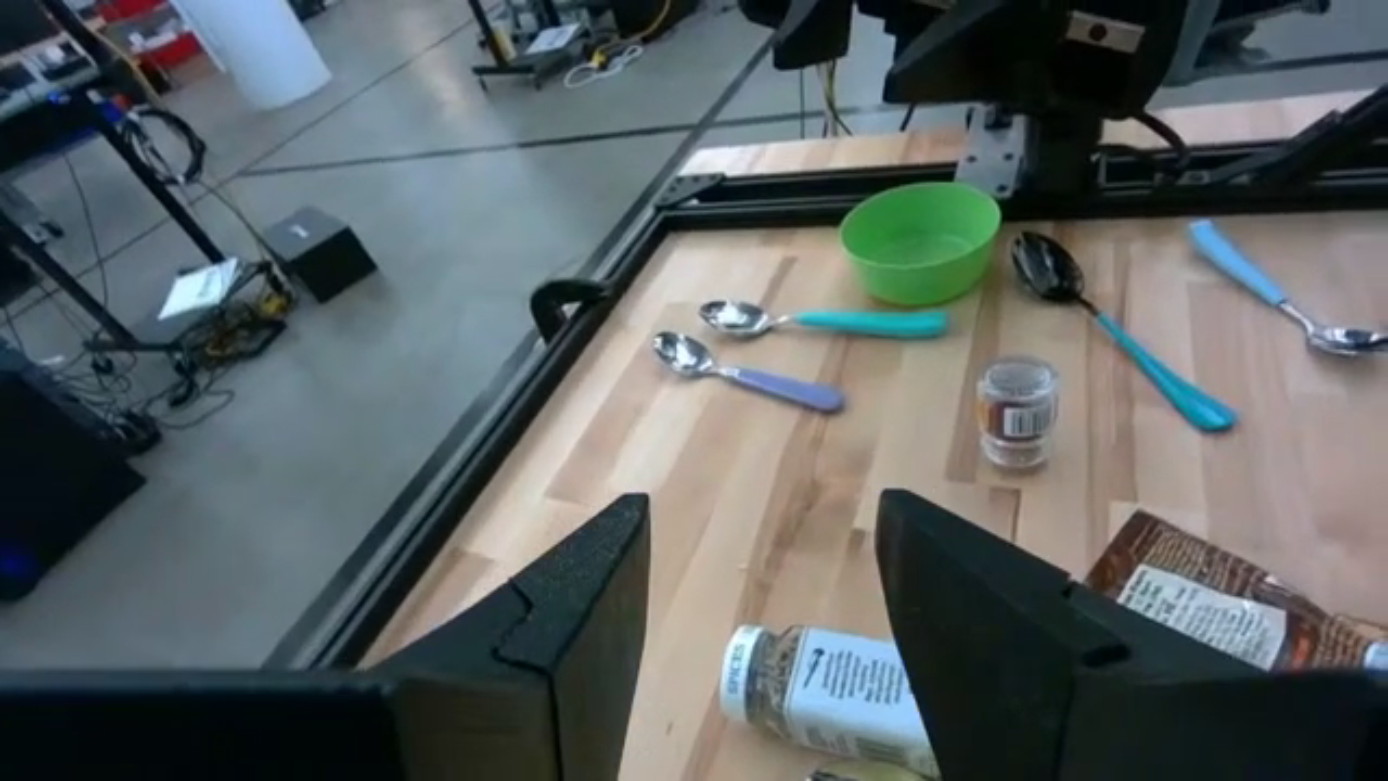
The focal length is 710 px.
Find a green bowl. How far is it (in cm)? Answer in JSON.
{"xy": [922, 239], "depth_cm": 56.8}
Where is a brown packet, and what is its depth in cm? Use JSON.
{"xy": [1226, 615], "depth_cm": 30.9}
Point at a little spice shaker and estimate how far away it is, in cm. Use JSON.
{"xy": [1016, 408], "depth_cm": 37.6}
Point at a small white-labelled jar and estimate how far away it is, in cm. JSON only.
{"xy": [836, 693], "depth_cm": 30.1}
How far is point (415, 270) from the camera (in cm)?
296.1
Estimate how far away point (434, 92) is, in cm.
478.6
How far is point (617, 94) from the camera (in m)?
3.841
